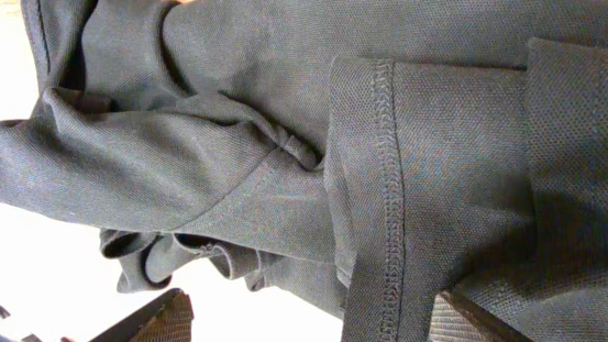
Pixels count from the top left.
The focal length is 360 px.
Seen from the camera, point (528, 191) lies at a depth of 0.10 m.
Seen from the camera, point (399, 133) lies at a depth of 0.11 m.
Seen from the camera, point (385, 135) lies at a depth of 0.12 m.
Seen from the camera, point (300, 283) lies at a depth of 0.19 m.
